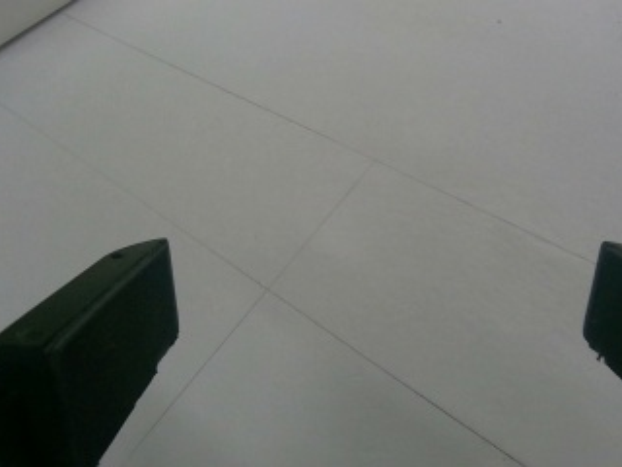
Q: Which is nearest the camera out of the spot at (601, 382) and the spot at (310, 273)?
A: the spot at (601, 382)
Q: Which of these is closer to the viewer: the spot at (381, 123) or the spot at (584, 209)?
A: the spot at (584, 209)
Q: So how far away from us is the spot at (138, 30) in this picture? [metres]
A: roughly 0.337 m
Q: So is the spot at (459, 405) further from the camera than 0.072 m, would you say?
A: yes
